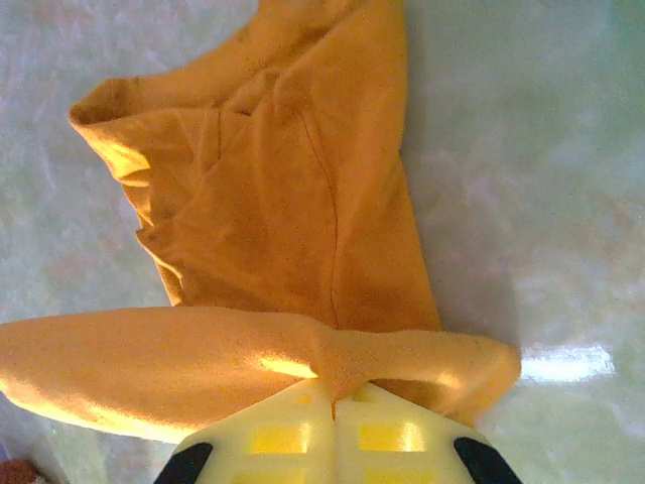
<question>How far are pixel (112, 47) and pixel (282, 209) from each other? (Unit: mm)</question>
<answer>roughly 171 mm</answer>
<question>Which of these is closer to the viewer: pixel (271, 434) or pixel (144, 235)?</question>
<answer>It's pixel (271, 434).</answer>
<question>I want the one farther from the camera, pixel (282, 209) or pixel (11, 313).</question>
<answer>Pixel (11, 313) is further.</answer>
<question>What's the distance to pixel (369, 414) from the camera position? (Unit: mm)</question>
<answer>Close to 72 mm.</answer>
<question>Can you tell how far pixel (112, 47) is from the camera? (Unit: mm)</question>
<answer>268 mm from the camera.</answer>
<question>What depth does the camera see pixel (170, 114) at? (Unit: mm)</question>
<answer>Close to 240 mm.</answer>
